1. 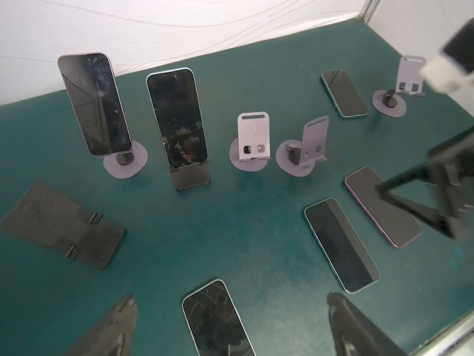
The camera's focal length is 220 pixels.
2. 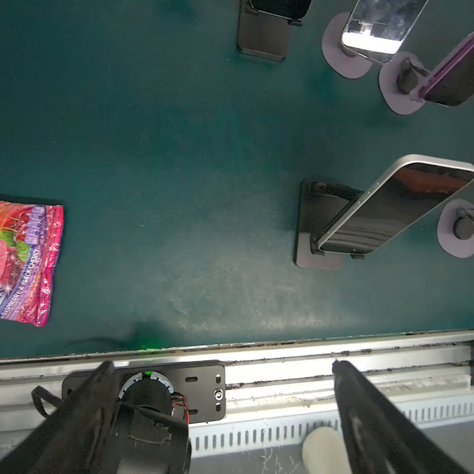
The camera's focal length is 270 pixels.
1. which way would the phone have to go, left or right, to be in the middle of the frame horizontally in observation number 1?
left
